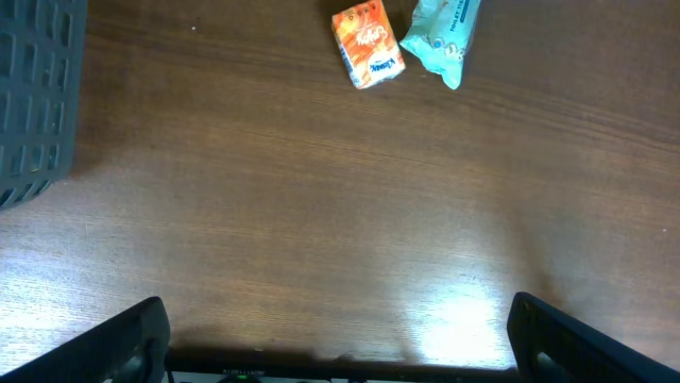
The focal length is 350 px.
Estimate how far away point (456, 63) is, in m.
0.352
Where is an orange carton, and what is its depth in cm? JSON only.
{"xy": [362, 30], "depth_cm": 34.0}
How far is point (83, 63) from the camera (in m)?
0.331
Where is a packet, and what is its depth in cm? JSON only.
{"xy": [438, 40], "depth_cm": 33.6}
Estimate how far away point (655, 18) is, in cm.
41.8
